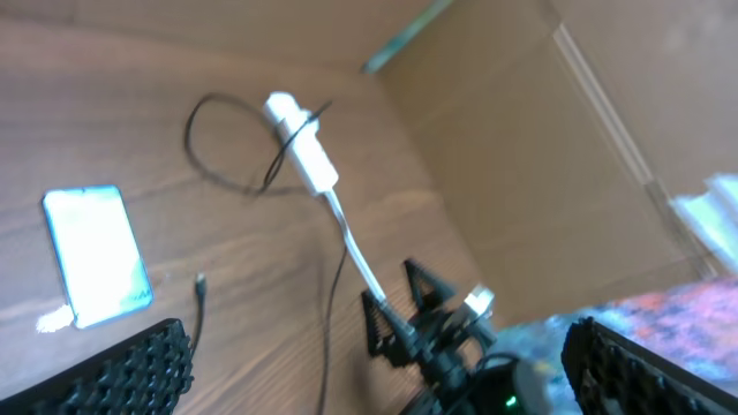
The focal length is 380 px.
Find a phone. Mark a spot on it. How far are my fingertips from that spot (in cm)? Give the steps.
Where the fingertips would meet: at (366, 341), depth: about 9.5 cm
Phone: at (100, 261), depth: about 42.7 cm
Ahead = object depth - fingertip depth = 42.7 - 9.5 = 33.2 cm
Right of the fingertips: about -30.9 cm
Down from the fingertips: about 2.7 cm
Total distance = sqrt(ahead^2 + right^2 + down^2) = sqrt(33.2^2 + (-30.9)^2 + 2.7^2) = 45.4 cm
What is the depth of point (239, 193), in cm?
60.1
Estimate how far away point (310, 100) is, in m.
0.83
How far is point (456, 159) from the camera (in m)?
1.01
